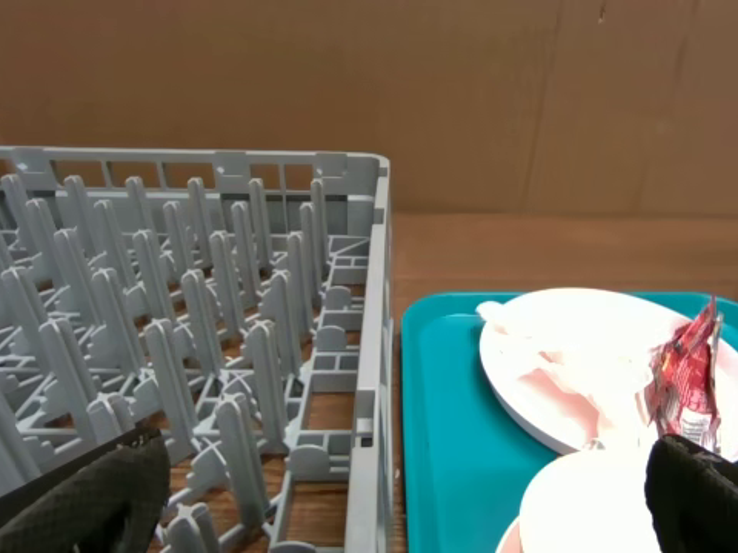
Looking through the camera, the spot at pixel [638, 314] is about 38.8 centimeters away.
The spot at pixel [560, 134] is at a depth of 55.7 centimeters.
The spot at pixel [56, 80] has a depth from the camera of 56.1 centimeters.
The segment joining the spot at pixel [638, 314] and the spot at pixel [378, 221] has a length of 22.8 centimeters.
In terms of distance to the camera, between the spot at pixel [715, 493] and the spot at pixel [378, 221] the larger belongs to the spot at pixel [378, 221].
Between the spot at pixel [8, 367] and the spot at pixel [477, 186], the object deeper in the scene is the spot at pixel [477, 186].
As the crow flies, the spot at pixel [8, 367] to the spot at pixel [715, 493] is 40.9 centimeters.
